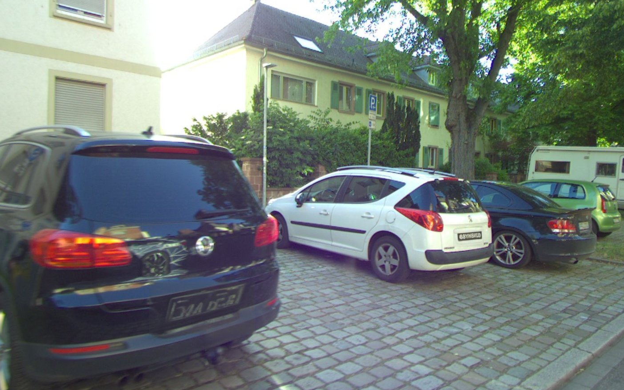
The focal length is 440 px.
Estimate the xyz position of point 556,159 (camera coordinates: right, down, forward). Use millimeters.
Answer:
(11793, -1651, 22355)

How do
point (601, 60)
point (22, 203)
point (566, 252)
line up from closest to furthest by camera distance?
1. point (22, 203)
2. point (566, 252)
3. point (601, 60)

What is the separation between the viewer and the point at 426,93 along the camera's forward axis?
93.9ft

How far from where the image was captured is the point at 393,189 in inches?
249

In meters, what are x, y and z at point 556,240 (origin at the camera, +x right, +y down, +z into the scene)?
(3.75, 0.68, 7.17)

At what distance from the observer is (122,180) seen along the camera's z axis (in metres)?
2.38

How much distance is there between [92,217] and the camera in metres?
2.27

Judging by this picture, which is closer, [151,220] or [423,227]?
[151,220]

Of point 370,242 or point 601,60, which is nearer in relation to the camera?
point 370,242

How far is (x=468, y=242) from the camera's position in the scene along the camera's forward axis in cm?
607

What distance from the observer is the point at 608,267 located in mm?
7959

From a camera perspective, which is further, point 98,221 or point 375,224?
point 375,224

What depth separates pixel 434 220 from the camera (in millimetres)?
5722

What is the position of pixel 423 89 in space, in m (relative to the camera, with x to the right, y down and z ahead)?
(6.82, -6.31, 27.72)

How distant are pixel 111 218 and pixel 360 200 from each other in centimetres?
460

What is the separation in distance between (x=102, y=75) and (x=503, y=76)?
45.5ft

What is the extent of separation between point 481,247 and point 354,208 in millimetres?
1779

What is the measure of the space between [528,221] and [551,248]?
1.64 ft

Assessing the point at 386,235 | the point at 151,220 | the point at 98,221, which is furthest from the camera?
the point at 386,235

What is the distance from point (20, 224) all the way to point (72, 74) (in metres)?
9.50

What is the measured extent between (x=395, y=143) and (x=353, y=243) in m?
14.1

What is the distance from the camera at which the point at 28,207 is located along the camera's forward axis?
2477mm

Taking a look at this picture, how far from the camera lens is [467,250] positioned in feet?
19.7
